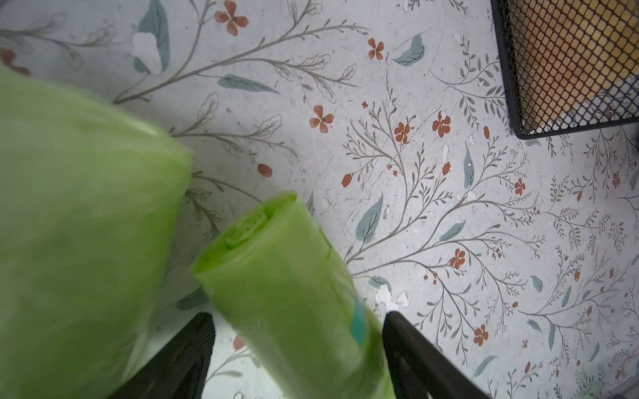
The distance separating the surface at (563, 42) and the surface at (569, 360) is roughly 292 mm.
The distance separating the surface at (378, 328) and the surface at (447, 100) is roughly 147 mm.
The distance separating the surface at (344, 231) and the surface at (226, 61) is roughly 103 mm.
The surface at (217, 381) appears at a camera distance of 113 mm.
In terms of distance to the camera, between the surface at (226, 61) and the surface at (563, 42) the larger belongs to the surface at (563, 42).
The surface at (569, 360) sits 235 mm from the camera.
